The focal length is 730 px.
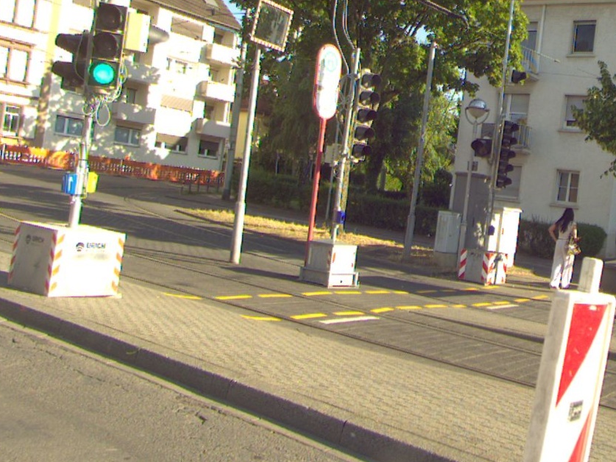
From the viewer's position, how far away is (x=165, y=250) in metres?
14.2

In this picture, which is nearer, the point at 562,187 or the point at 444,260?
the point at 444,260

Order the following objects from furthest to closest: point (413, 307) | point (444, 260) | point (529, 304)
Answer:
point (444, 260)
point (529, 304)
point (413, 307)

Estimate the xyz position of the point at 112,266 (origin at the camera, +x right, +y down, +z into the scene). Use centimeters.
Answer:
(-188, 33, 789)

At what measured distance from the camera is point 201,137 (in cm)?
5844

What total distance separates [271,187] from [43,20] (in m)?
25.2

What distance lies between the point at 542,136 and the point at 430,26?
10946 millimetres

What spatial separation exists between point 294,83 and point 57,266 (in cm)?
2752

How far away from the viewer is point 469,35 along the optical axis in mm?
18970

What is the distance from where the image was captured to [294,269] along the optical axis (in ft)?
44.9

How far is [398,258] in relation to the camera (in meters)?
16.3

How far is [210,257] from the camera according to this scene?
14.0 meters

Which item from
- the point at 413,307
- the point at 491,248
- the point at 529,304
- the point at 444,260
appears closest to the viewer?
the point at 413,307

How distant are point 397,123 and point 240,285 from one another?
30247 mm

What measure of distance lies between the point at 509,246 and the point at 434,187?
1075 inches

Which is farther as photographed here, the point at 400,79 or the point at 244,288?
the point at 400,79

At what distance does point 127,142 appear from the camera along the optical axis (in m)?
54.5

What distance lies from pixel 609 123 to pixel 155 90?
45.6 m

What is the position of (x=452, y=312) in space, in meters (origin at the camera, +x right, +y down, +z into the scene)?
(2.05, 1.12, 10.21)

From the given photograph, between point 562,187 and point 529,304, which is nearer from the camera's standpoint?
point 529,304

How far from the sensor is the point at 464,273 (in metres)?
14.7

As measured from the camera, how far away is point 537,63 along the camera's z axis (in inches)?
1101

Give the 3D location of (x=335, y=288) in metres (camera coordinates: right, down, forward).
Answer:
(0.47, 0.86, 11.59)
